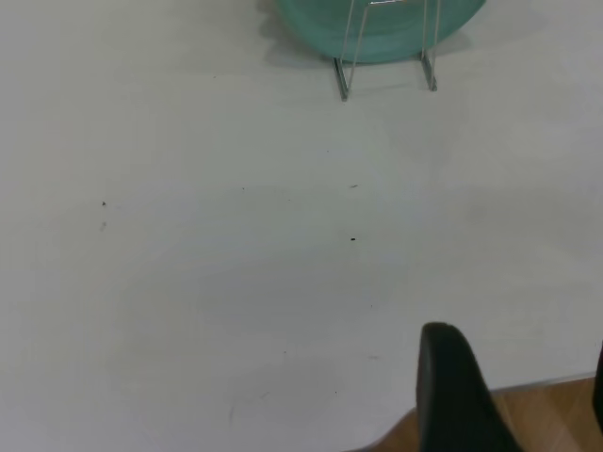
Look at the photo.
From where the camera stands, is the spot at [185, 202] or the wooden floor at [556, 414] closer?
wooden floor at [556, 414]
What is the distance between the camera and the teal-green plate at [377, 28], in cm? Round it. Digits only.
52
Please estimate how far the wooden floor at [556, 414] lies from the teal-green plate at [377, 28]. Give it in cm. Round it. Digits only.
35
